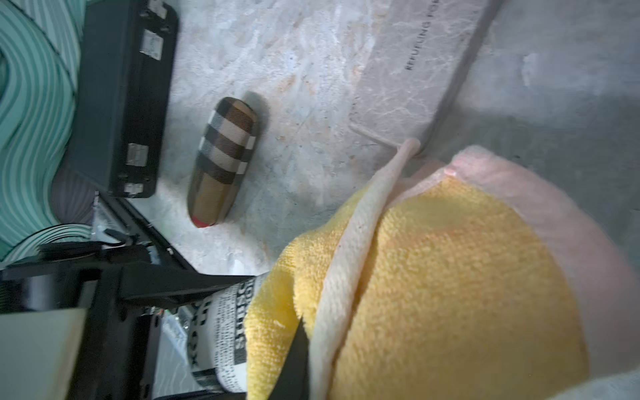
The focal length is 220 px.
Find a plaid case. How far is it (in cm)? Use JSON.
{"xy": [225, 152], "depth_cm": 26.3}
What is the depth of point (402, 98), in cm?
16.4
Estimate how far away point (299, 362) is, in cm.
7.3
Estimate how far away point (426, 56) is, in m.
0.16
